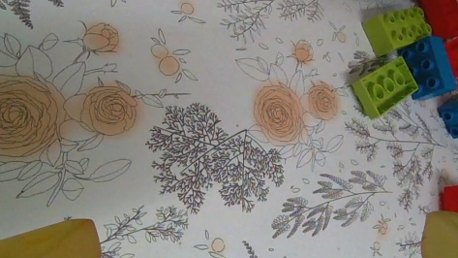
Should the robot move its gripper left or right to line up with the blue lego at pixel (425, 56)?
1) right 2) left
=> 1
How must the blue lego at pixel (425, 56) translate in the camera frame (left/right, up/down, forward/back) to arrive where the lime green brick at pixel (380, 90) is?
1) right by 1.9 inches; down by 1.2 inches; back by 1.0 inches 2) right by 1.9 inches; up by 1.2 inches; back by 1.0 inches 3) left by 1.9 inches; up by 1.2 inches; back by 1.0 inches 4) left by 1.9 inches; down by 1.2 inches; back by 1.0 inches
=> 4
